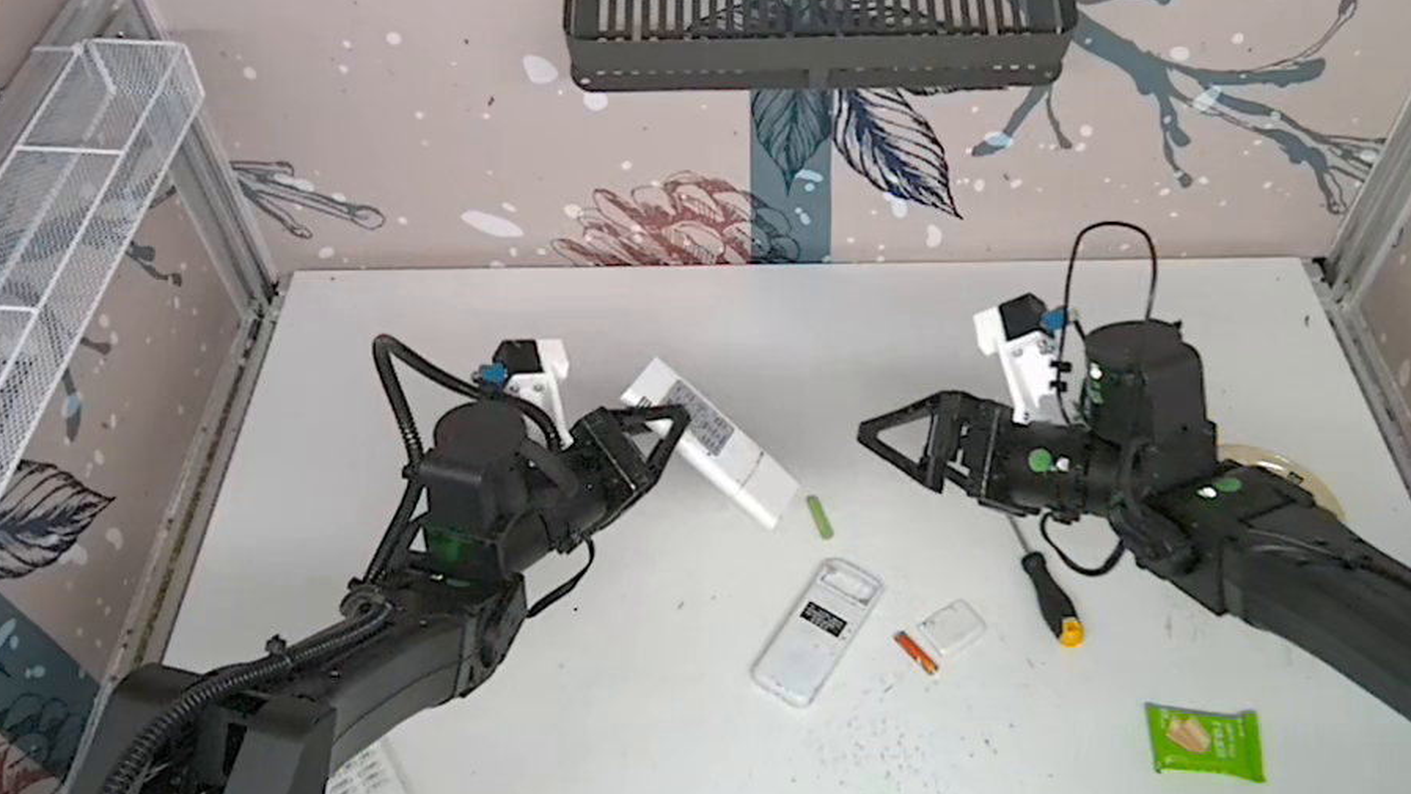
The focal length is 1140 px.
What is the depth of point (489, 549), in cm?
69.9
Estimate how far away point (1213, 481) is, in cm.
65.8
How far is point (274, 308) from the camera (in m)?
1.229
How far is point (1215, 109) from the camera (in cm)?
112.7
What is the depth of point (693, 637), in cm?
96.3
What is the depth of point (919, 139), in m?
1.154
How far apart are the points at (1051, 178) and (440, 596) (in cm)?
78.8
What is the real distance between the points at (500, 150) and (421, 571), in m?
0.548
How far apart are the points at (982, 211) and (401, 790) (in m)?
0.792
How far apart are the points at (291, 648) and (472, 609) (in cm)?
15.1
